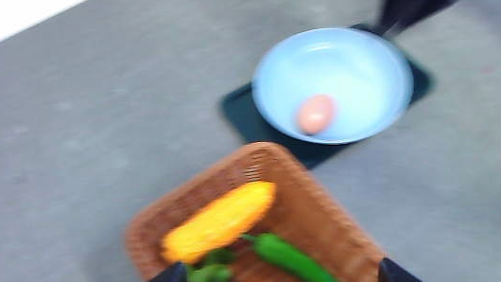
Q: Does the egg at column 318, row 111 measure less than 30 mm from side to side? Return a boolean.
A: False
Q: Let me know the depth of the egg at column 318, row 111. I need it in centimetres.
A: 55.5 cm
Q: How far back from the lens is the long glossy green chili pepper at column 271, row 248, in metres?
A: 0.445 m
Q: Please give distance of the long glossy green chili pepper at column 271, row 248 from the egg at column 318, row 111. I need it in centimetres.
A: 19.9 cm
